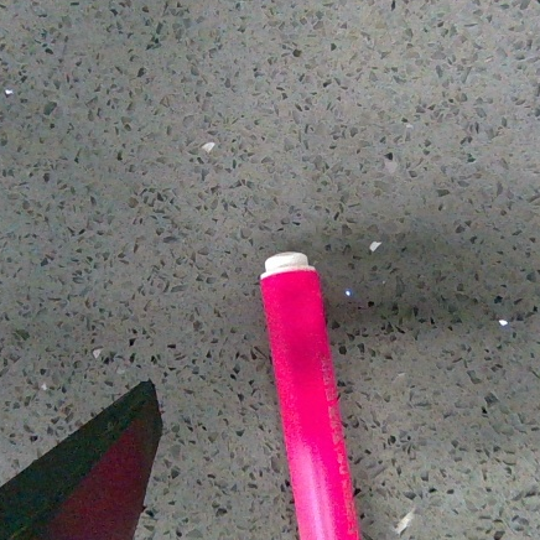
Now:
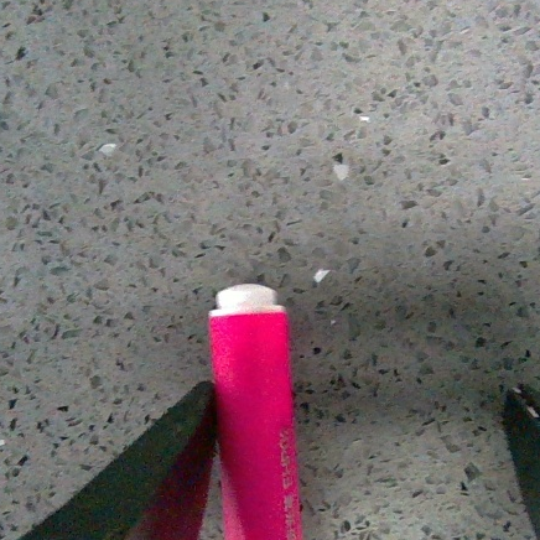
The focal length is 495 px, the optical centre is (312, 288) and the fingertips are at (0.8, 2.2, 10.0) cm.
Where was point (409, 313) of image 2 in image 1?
[443, 276]
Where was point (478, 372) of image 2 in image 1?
[496, 322]
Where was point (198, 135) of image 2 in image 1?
[280, 137]
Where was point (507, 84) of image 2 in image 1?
[521, 101]
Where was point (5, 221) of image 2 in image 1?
[128, 200]
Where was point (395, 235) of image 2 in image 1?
[433, 216]
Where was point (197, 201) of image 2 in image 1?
[278, 187]
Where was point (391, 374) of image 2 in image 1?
[429, 322]
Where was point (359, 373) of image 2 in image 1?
[404, 321]
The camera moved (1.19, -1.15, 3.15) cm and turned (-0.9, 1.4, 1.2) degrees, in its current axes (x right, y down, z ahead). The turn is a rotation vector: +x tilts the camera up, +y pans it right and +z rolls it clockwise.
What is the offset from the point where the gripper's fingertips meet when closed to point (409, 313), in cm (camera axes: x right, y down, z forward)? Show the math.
Same point in image 1: (443, 276)
Lens distortion: small
Corrected for the turn = (443, 276) rotated by (0.9, -1.4, -1.2) degrees = (430, 266)
Shift in y = 266 − 313 = -47 px
Pixels from centre = 266 − 288 = -22 px
Depth = (focal length × move down − pixels from centre × move ahead) / shift = (495 × (-1.15) − (-22) × 3.15) / (-47) = (-569.25 − (-69.3)) / (-47) = -499.95 / (-47) = 10.6 cm
Right of the camera = (x − centre x) × depth / focal length = (409 − 312) × 10.6 / 495 = 2.1 cm
Down from the camera = (y − centre y) × depth / focal length = (313 − 288) × 10.6 / 495 = 0.5 cm
Offset = (right, down, depth) − fingertips = (2.1, 0.5, 10.6) − (0.8, 2.2, 10.0) = (1.3, -1.7, 0.6) cm
Between the fingers? maybe
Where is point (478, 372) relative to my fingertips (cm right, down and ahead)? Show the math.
Same point in image 1: (496, 322)
Lens distortion: small
Corrected for the turn = (496, 322) rotated by (0.9, -1.4, -1.2) degrees = (483, 310)
Shift in y = 310 − 372 = -62 px
Pixels from centre = 310 − 288 = 22 px
Depth = (focal length × move down − pixels from centre × move ahead) / shift = (495 × (-1.15) − 22 × 3.15) / (-62) = (-569.25 − 69.3) / (-62) = -638.55 / (-62) = 10.3 cm
Right of the camera = (x − centre x) × depth / focal length = (478 − 312) × 10.3 / 495 = 3.5 cm
Down from the camera = (y − centre y) × depth / focal length = (372 − 288) × 10.3 / 495 = 1.7 cm
Offset = (right, down, depth) − fingertips = (3.5, 1.7, 10.3) − (0.8, 2.2, 10.0) = (2.7, -0.5, 0.3) cm
Between the fingers? maybe
